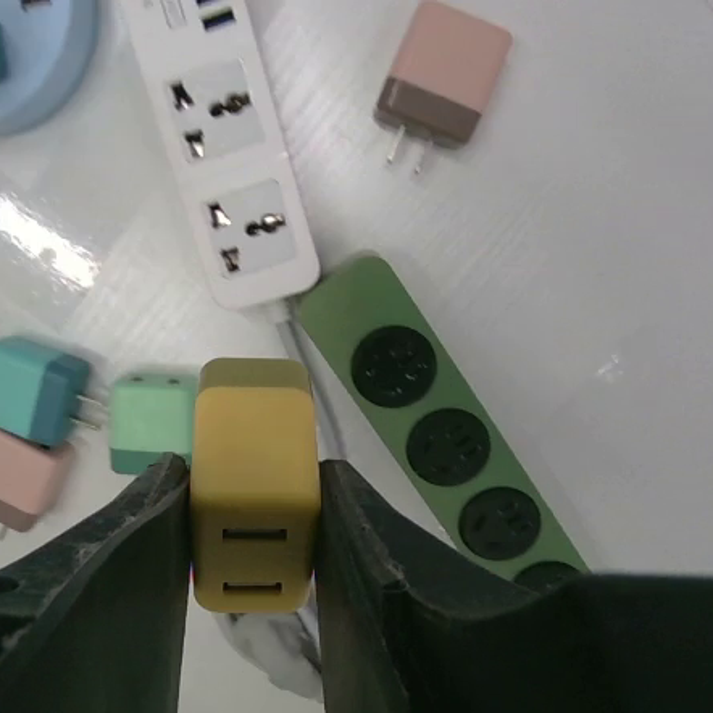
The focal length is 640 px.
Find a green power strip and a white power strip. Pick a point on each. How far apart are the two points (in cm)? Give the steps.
Green power strip: pixel (447, 442), depth ≈ 28.0 cm
White power strip: pixel (233, 179), depth ≈ 25.9 cm
Gap across the image ≈ 14.4 cm
Depth gap = 28.0 - 25.9 = 2.1 cm
Distance = √(gap across the image² + depth gap²) = √(14.4² + 2.1²) = 14.6 cm
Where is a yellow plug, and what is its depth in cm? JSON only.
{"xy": [255, 525], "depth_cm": 12.1}
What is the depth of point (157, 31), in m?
0.247
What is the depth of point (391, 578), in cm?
7.3
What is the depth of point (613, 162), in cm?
27.2
